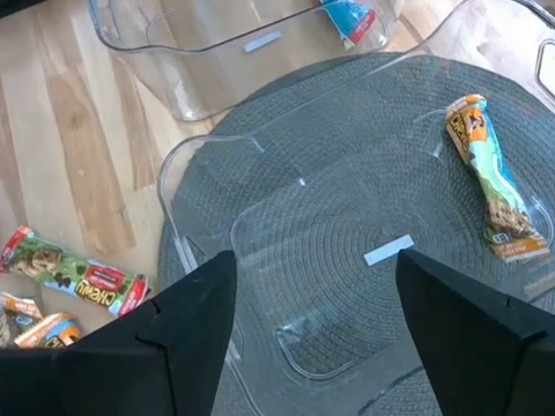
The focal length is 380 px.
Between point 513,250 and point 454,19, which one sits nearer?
point 513,250

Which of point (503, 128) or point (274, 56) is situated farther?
point (274, 56)

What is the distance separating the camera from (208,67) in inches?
11.98

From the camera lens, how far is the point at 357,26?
1.131 ft

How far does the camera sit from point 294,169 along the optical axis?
1.057ft

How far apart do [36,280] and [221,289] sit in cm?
30.3

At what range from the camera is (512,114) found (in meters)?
0.31

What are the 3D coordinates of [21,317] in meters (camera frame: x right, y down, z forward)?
(-0.199, 0.085, 0.296)

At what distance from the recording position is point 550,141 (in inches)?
11.81

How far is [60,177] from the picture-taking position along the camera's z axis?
0.35m

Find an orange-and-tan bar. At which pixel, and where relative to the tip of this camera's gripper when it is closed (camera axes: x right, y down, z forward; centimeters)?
(494,186), offset (14.2, -3.4, 15.5)

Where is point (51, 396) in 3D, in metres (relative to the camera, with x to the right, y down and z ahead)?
(-0.022, 0.018, 0.036)

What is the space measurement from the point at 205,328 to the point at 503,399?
2.20 inches

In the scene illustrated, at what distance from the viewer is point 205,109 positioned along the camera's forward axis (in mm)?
357

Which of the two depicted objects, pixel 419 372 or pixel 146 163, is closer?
pixel 419 372

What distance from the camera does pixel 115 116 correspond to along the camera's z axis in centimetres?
36.9

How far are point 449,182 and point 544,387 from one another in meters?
0.27
